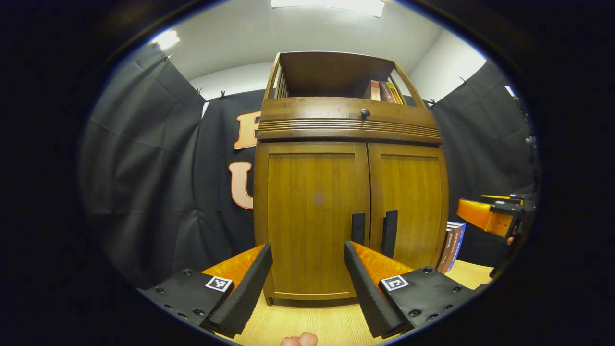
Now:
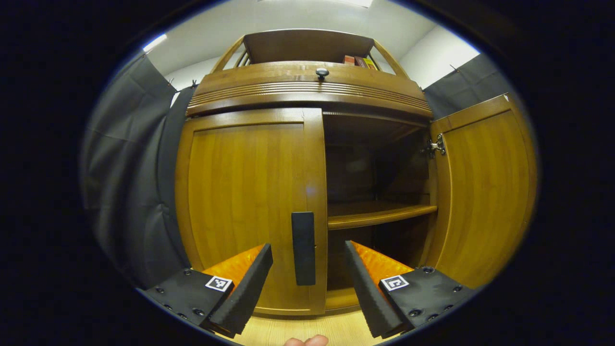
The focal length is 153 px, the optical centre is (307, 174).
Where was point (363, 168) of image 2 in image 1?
hidden
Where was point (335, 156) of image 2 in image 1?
hidden
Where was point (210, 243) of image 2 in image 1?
[282, 241]
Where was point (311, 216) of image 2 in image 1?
[363, 217]
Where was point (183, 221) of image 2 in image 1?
[259, 226]
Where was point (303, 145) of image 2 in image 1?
[355, 170]
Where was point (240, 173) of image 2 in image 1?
[313, 189]
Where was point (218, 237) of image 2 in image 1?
[291, 236]
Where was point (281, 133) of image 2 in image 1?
[339, 161]
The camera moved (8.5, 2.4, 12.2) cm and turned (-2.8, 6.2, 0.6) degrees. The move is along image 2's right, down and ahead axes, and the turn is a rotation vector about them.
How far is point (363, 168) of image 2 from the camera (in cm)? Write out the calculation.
In image 1: hidden, so can't triangulate
Depth ≈ 63.6 cm
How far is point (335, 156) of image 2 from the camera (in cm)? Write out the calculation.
In image 1: hidden, so can't triangulate
Depth ≈ 62.3 cm
